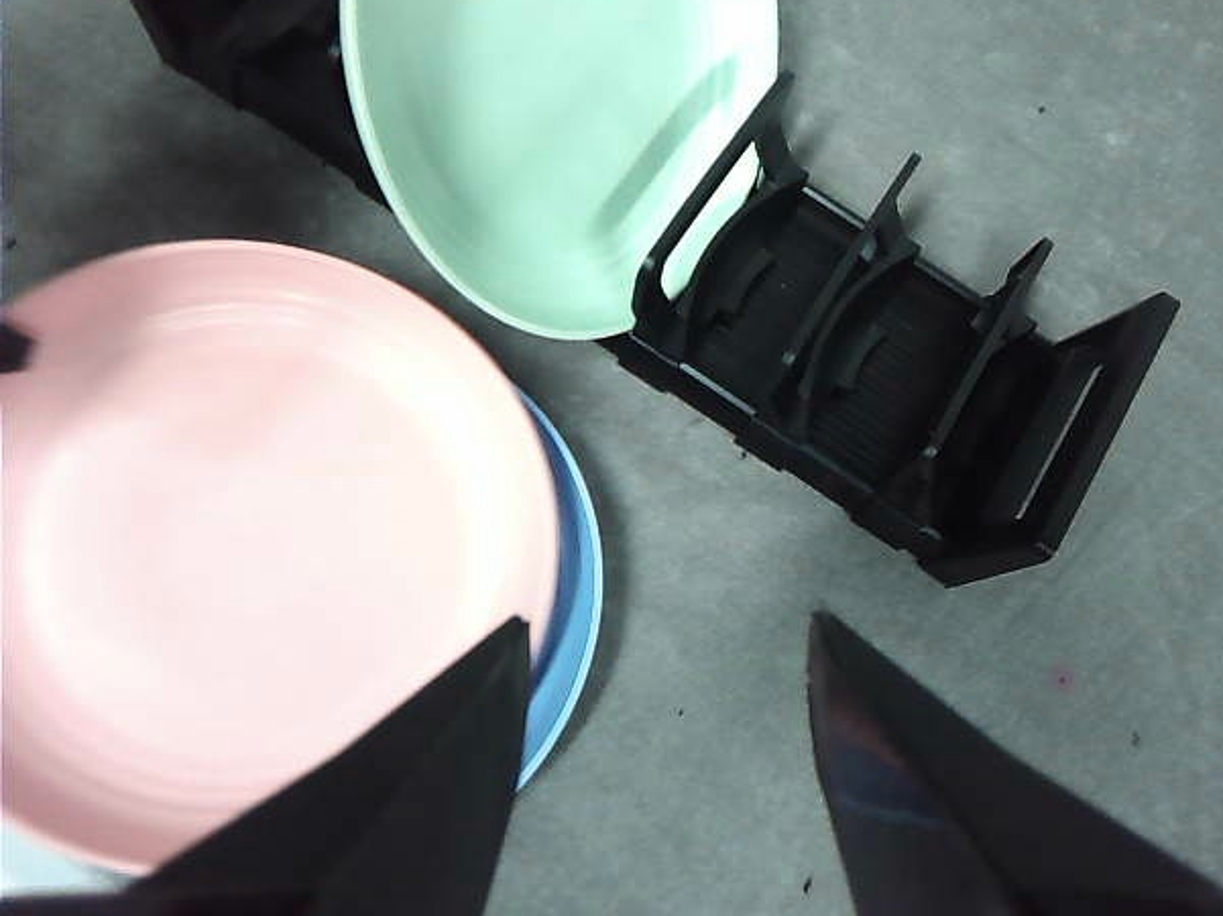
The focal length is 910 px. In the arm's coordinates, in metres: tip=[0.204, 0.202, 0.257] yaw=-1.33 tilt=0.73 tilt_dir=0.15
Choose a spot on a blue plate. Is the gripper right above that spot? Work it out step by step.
Blue plate: at (568, 611)
Where the gripper would land: (608, 724)
Error right in the picture: about -0.017 m
Error up in the picture: about 0.038 m
Picture right, in the arm's axes = (cos(yaw), sin(yaw)) = (cos(-1.33), sin(-1.33)) = (0.238, -0.971)
Picture up, in the arm's axes = (-sin(yaw), cos(yaw)) = (0.971, 0.238)
Move = error right * picture right + error up * picture up = -0.017 * (0.238, -0.971) + 0.038 * (0.971, 0.238) = (0.033, 0.026) m
New position = tip + move = (0.204, 0.202) + (0.033, 0.026) = (0.237, 0.228) m
Distance to move = sqrt(0.033^2 + 0.026^2) = 0.042 m
Lined up (within 0.02 m)? 0.042 >= 0.02, so no
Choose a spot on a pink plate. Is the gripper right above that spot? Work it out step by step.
Pink plate: at (263, 530)
Where the gripper would land: (608, 724)
Error right in the picture: about -0.123 m
Error up in the picture: about 0.061 m
Picture right, in the arm's axes = (cos(yaw), sin(yaw)) = (cos(-1.33), sin(-1.33)) = (0.238, -0.971)
Picture up, in the arm's axes = (-sin(yaw), cos(yaw)) = (0.971, 0.238)
Move = error right * picture right + error up * picture up = -0.123 * (0.238, -0.971) + 0.061 * (0.971, 0.238) = (0.030, 0.134) m
New position = tip + move = (0.204, 0.202) + (0.030, 0.134) = (0.234, 0.336) m
Distance to move = sqrt(0.030^2 + 0.134^2) = 0.137 m
Lined up (within 0.02 m)? 0.137 >= 0.02, so no
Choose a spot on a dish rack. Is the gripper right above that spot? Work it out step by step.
Dish rack: at (916, 387)
Where the gripper would land: (608, 724)
Error right in the picture: about 0.126 m
Error up in the picture: about 0.140 m
Picture right, in the arm's axes = (cos(yaw), sin(yaw)) = (cos(-1.33), sin(-1.33)) = (0.238, -0.971)
Picture up, in the arm's axes = (-sin(yaw), cos(yaw)) = (0.971, 0.238)
Move = error right * picture right + error up * picture up = 0.126 * (0.238, -0.971) + 0.140 * (0.971, 0.238) = (0.166, -0.089) m
New position = tip + move = (0.204, 0.202) + (0.166, -0.089) = (0.370, 0.113) m
Distance to move = sqrt(0.166^2 + (-0.089)^2) = 0.188 m
Lined up (within 0.02 m)? 0.188 >= 0.02, so no
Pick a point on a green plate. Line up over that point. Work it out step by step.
Green plate: at (552, 121)
Where the gripper would land: (608, 724)
Error right in the picture: about -0.032 m
Error up in the picture: about 0.211 m
Picture right, in the arm's axes = (cos(yaw), sin(yaw)) = (cos(-1.33), sin(-1.33)) = (0.238, -0.971)
Picture up, in the arm's axes = (-sin(yaw), cos(yaw)) = (0.971, 0.238)
Move = error right * picture right + error up * picture up = -0.032 * (0.238, -0.971) + 0.211 * (0.971, 0.238) = (0.197, 0.081) m
New position = tip + move = (0.204, 0.202) + (0.197, 0.081) = (0.401, 0.283) m
Distance to move = sqrt(0.197^2 + 0.081^2) = 0.213 m
Lined up already (within 0.02 m)? 0.213 >= 0.02, so no
